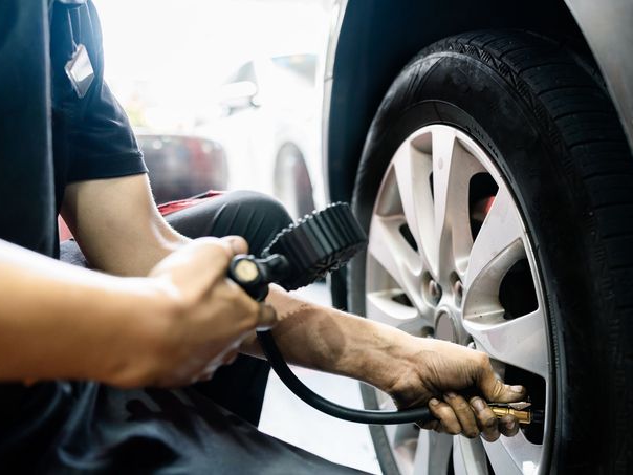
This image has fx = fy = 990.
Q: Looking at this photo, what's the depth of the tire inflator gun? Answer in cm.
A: About 96 centimetres
